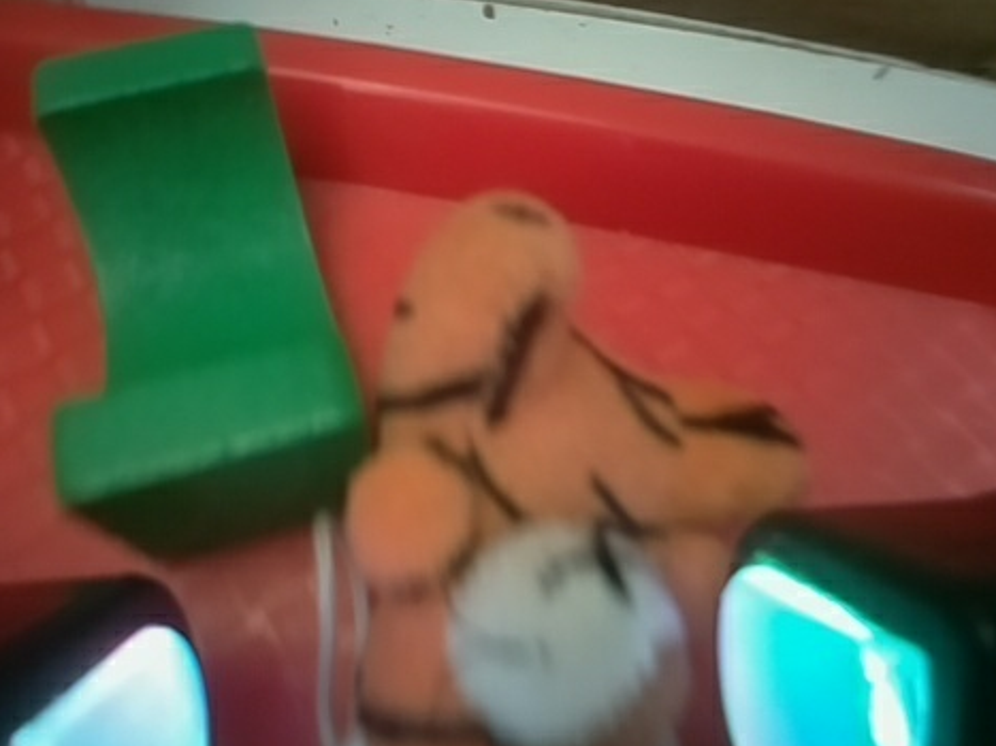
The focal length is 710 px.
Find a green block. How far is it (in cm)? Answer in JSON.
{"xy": [225, 431], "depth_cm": 7.2}
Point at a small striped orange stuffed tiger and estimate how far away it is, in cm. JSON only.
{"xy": [547, 501], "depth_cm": 6.7}
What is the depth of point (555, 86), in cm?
10.6
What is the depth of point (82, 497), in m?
0.07
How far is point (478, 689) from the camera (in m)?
0.06
